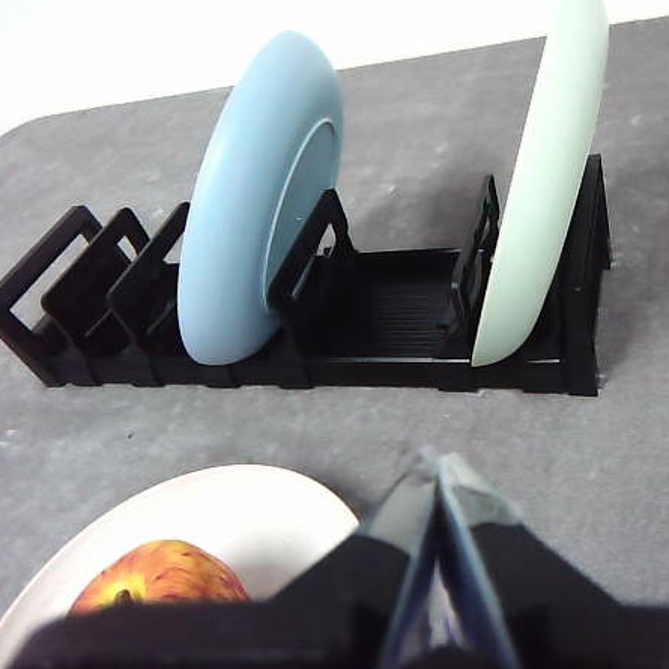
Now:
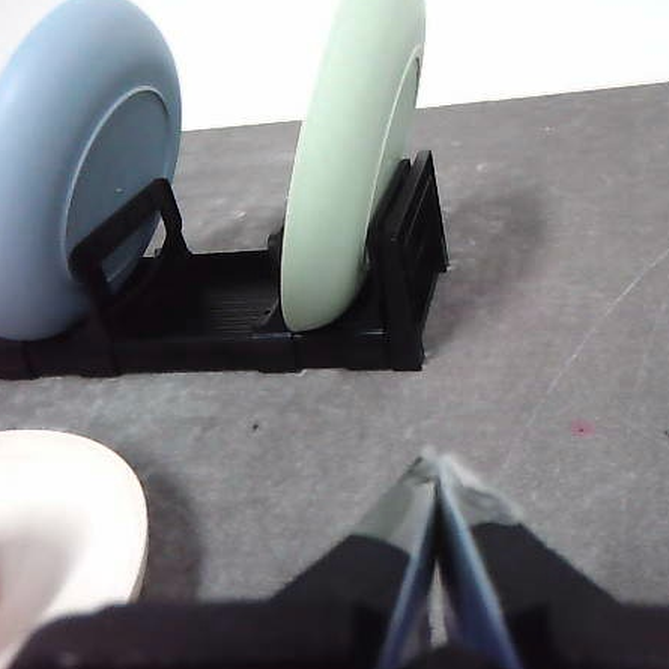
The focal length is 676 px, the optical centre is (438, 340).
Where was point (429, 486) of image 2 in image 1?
on the gripper
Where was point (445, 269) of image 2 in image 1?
[610, 266]
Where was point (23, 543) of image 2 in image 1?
[267, 567]
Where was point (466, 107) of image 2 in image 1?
[611, 31]
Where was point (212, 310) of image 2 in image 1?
[384, 314]
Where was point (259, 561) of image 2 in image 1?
hidden
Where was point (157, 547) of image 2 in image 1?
hidden
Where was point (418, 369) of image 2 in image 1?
[595, 394]
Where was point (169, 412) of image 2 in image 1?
[364, 432]
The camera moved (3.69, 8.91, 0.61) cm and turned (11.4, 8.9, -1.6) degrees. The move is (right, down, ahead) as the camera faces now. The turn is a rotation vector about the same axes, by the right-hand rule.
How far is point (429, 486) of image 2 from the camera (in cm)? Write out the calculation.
Match in image 1: it moves with the camera, so can't triangulate
Depth by eye ≈ 11.2 cm
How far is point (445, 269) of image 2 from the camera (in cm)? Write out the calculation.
Match in image 1: (610, 266)
Lens distortion: small
Without the rotation = (610, 266) rotated by (-11.4, -8.9, 1.6) degrees = (501, 405)
Disparity in y = 405 - 269 = 136 px
Pixels from centre = 405 - 340 = 65 px
Depth = (focal length × move down - pixels from centre × move ahead) / disparity = (676 × 8.91 - 65 × 0.61) / 136 = (6023.16 - 39.65) / 136 = 5983.51 / 136 = 44.0 cm
